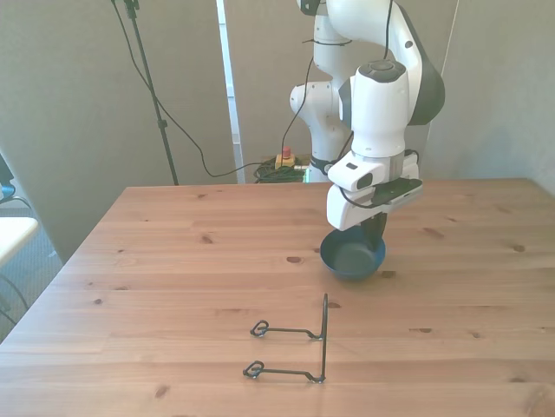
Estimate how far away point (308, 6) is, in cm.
80.5
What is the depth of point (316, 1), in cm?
79.3
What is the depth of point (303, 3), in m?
0.803
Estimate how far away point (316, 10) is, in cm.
81.7
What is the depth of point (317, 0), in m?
0.792
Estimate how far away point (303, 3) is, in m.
0.801
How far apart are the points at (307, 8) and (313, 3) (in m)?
0.024
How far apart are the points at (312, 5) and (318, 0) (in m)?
0.017
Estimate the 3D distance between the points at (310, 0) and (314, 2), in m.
0.012
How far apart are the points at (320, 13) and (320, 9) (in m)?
0.014
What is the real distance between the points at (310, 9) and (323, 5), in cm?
3.1
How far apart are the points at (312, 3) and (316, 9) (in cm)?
2.4
